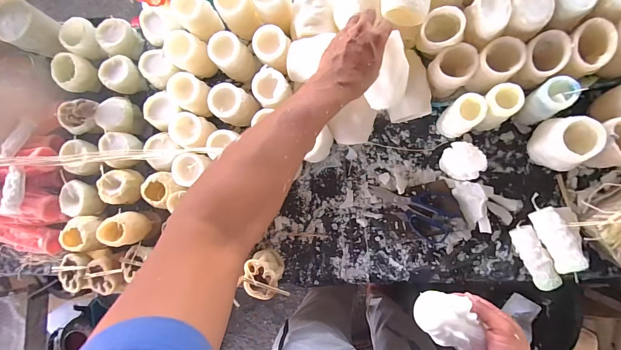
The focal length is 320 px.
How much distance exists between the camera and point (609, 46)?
48.6 centimetres

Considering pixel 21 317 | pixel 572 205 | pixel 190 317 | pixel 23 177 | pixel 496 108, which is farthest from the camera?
pixel 21 317

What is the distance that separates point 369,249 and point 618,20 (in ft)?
1.745

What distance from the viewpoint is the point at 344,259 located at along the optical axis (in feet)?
2.001

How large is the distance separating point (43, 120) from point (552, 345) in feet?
4.471

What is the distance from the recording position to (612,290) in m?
0.891

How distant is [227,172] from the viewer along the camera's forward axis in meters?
0.306

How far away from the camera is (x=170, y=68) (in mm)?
617

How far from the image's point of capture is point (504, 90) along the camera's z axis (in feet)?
1.600

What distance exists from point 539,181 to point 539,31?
252mm

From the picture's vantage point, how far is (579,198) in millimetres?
551

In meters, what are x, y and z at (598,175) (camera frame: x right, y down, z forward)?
(0.497, 0.001, 0.551)

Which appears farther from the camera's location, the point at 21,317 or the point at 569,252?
the point at 21,317

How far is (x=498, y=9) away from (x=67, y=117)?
789 mm

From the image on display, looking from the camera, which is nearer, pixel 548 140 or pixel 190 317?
pixel 190 317

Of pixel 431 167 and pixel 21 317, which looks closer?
pixel 431 167

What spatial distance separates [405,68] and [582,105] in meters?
0.337

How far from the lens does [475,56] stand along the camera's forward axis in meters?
0.519

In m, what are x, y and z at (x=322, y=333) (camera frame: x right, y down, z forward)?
(0.022, 0.295, 0.596)

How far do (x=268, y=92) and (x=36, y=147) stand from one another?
0.528 metres

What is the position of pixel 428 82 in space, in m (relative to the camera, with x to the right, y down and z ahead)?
(0.209, -0.164, 0.562)

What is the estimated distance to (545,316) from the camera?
0.863 metres

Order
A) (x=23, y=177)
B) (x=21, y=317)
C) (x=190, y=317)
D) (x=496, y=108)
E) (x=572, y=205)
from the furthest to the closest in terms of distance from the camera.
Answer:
(x=21, y=317)
(x=23, y=177)
(x=572, y=205)
(x=496, y=108)
(x=190, y=317)
